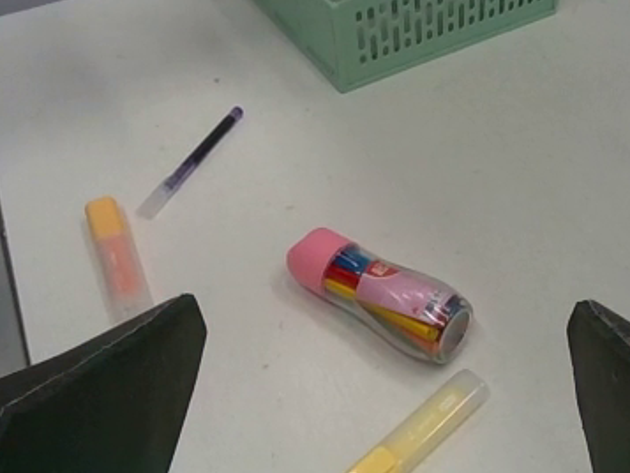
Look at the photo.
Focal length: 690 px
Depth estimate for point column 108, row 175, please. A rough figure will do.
61 centimetres
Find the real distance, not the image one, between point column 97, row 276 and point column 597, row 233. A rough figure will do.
37 centimetres
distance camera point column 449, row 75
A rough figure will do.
65 centimetres
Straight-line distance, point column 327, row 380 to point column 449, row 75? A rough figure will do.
34 centimetres
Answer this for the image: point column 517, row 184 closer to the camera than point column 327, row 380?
No
